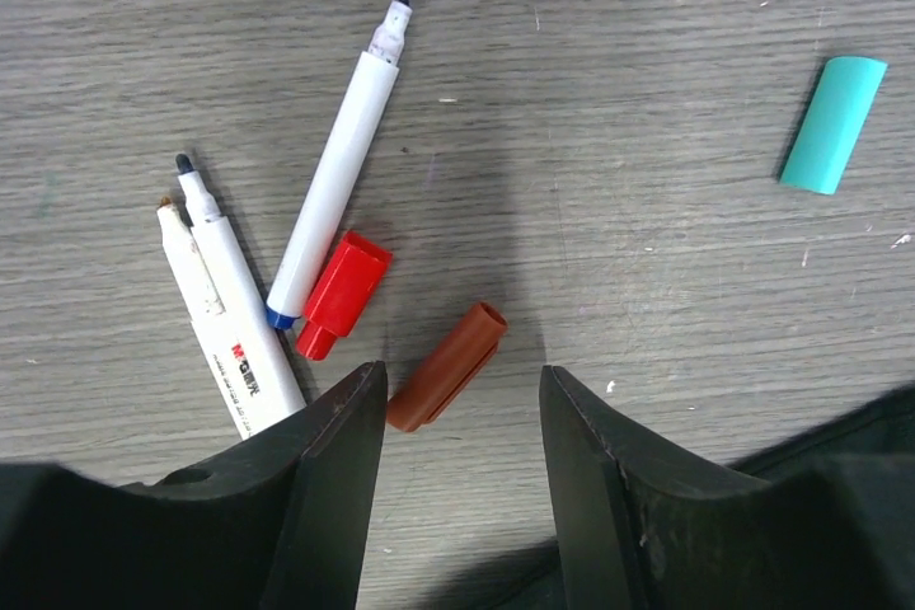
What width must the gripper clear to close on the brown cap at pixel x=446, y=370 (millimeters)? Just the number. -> 13
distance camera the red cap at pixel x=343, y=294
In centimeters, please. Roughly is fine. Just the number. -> 14
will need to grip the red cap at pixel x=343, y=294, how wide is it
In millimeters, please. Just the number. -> 13
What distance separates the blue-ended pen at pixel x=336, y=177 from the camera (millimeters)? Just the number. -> 129
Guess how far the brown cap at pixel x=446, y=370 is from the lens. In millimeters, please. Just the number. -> 147
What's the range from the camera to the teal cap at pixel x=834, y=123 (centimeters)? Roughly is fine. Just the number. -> 13
